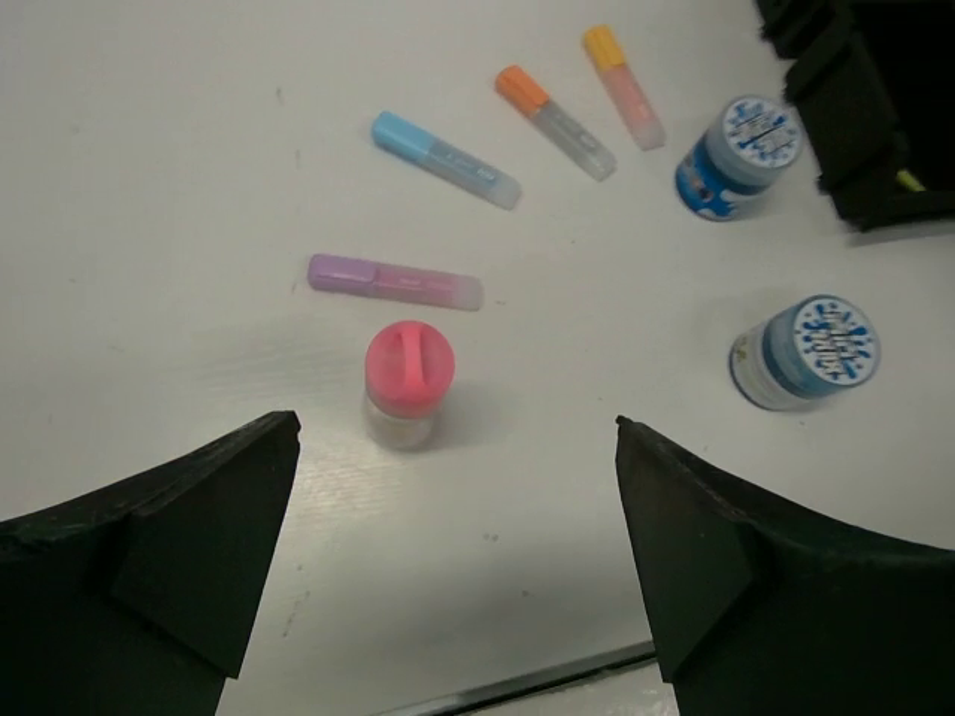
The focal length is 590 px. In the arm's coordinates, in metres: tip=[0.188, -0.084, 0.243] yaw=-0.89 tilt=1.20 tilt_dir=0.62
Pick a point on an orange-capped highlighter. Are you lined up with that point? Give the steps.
Orange-capped highlighter: pixel (512, 82)
Going straight down, the gripper lands at: (407, 502)
Offset right in the picture: about 0.066 m
Offset up in the picture: about 0.321 m
Picture right, in the arm's axes = (cos(yaw), sin(yaw)) = (cos(-0.89), sin(-0.89)) = (0.629, -0.777)
Picture up, in the arm's axes = (-sin(yaw), cos(yaw)) = (0.777, 0.629)
Move = offset right * picture right + offset up * picture up = 0.066 * (0.629, -0.777) + 0.321 * (0.777, 0.629) = (0.291, 0.151) m
Target = tip + move = (0.188, -0.084) + (0.291, 0.151) = (0.479, 0.067) m
Length of the move = sqrt(0.291^2 + 0.151^2) = 0.328 m
Lined up (within 0.02 m)? 0.328 >= 0.02, so no
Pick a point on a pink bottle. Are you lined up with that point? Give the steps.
Pink bottle: pixel (409, 358)
Going straight down, the gripper lands at: (407, 502)
Offset right in the picture: about -0.007 m
Offset up in the picture: about 0.051 m
Picture right, in the arm's axes = (cos(yaw), sin(yaw)) = (cos(-0.89), sin(-0.89)) = (0.629, -0.777)
Picture up, in the arm's axes = (-sin(yaw), cos(yaw)) = (0.777, 0.629)
Move = offset right * picture right + offset up * picture up = -0.007 * (0.629, -0.777) + 0.051 * (0.777, 0.629) = (0.035, 0.038) m
Target = tip + move = (0.188, -0.084) + (0.035, 0.038) = (0.223, -0.046) m
Length of the move = sqrt(0.035^2 + 0.038^2) = 0.052 m
Lined up (within 0.02 m)? 0.052 >= 0.02, so no
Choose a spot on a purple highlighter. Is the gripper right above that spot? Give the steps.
Purple highlighter: pixel (336, 275)
Going straight down, the gripper lands at: (407, 502)
Offset right in the picture: about -0.054 m
Offset up in the picture: about 0.144 m
Picture right, in the arm's axes = (cos(yaw), sin(yaw)) = (cos(-0.89), sin(-0.89)) = (0.629, -0.777)
Picture up, in the arm's axes = (-sin(yaw), cos(yaw)) = (0.777, 0.629)
Move = offset right * picture right + offset up * picture up = -0.054 * (0.629, -0.777) + 0.144 * (0.777, 0.629) = (0.078, 0.133) m
Target = tip + move = (0.188, -0.084) + (0.078, 0.133) = (0.266, 0.049) m
Length of the move = sqrt(0.078^2 + 0.133^2) = 0.154 m
Lined up (within 0.02 m)? 0.154 >= 0.02, so no
